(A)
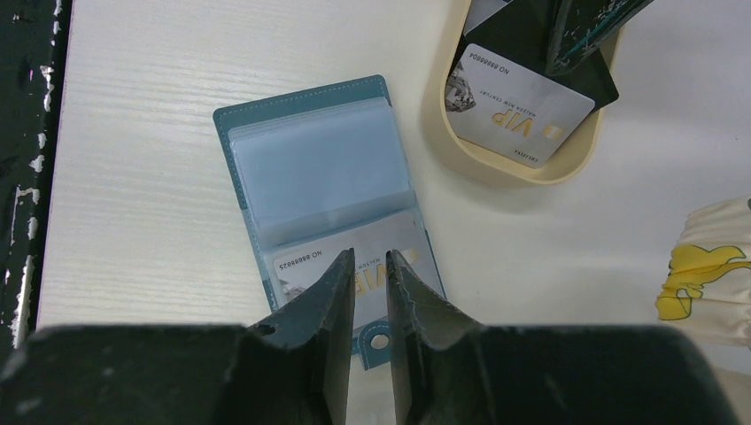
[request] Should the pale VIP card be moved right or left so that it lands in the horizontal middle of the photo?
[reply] left
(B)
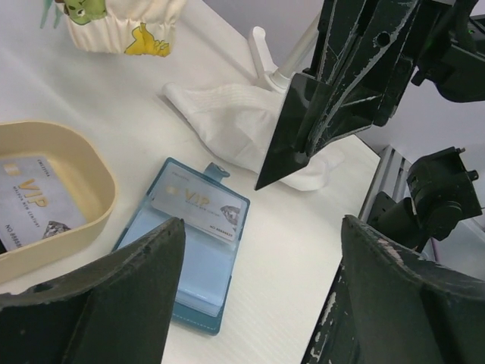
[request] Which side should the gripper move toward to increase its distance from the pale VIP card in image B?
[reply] right
